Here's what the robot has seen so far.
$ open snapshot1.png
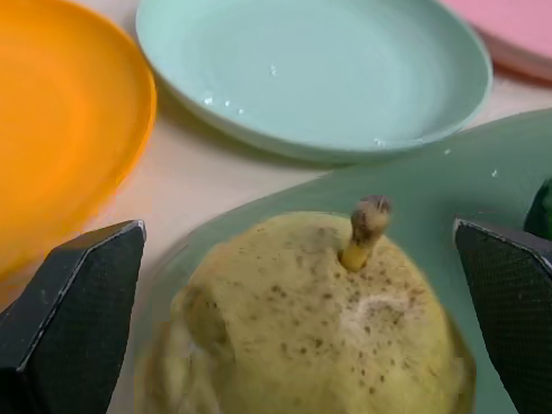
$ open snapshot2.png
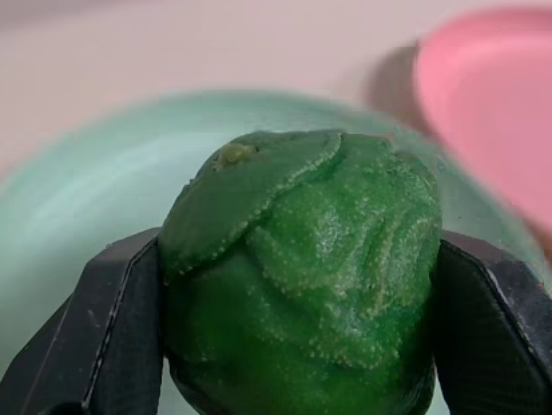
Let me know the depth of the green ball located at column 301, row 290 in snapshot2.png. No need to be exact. ~74 millimetres
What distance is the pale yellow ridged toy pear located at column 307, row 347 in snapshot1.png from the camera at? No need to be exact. ~75 millimetres
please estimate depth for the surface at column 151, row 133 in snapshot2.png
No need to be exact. ~214 millimetres
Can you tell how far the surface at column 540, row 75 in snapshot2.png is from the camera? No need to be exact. ~292 millimetres
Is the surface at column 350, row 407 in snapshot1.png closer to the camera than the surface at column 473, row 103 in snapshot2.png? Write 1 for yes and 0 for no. 1
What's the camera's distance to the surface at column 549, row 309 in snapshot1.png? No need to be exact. ~71 millimetres
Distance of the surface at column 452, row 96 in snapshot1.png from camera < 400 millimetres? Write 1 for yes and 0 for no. 1
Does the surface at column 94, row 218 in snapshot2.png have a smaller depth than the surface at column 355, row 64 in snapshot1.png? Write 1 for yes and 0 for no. 1
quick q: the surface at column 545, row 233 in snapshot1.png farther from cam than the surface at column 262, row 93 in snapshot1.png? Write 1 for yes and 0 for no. 0
